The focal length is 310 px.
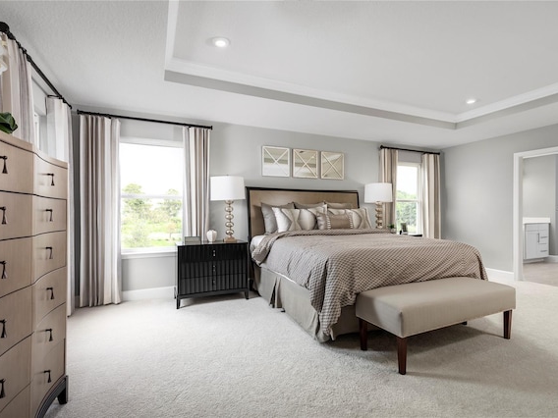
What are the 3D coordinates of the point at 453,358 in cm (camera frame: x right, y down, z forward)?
(128, 110, 229)

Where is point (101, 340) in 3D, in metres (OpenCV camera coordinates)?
(-1.51, 1.12, 2.63)

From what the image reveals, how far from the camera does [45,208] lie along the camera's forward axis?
1524mm

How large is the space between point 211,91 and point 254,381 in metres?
2.69

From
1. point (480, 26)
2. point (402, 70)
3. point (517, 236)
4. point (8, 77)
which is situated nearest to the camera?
point (8, 77)

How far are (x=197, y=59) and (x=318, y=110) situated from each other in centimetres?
154

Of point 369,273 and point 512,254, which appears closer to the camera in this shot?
point 369,273

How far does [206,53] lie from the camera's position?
2829 mm

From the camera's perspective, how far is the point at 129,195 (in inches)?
155

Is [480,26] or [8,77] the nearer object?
[8,77]

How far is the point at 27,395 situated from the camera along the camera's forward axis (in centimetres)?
136

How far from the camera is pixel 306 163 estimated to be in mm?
4880

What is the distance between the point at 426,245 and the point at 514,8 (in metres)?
1.91

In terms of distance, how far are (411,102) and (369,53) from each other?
1619mm

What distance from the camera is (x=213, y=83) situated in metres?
3.17

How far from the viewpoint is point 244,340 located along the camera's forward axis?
2.62m

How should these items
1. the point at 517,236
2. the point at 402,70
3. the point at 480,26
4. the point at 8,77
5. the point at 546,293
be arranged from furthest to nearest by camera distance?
the point at 517,236 > the point at 546,293 > the point at 402,70 > the point at 480,26 > the point at 8,77

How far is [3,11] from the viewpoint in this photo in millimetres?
1895

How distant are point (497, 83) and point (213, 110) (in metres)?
3.30

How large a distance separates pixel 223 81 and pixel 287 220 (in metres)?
1.77

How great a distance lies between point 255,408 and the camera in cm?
174

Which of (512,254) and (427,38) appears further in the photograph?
(512,254)

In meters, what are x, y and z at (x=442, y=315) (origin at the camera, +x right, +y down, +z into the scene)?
(1.16, 0.76, 2.21)
